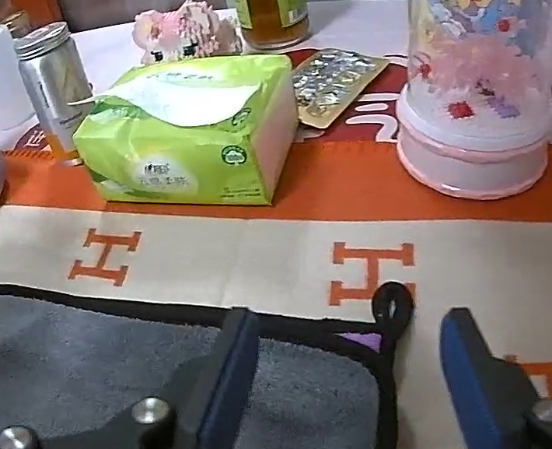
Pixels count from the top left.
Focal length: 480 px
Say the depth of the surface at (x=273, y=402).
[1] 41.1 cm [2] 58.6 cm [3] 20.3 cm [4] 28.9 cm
[3]
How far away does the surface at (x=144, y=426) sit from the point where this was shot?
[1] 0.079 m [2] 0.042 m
[1]
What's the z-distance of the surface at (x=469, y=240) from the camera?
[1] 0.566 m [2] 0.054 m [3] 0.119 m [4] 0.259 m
[4]
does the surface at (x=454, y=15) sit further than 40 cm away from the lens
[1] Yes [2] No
[2]
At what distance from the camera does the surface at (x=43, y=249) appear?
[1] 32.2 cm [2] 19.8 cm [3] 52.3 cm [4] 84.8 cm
[1]
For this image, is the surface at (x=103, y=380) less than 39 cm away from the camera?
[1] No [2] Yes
[2]
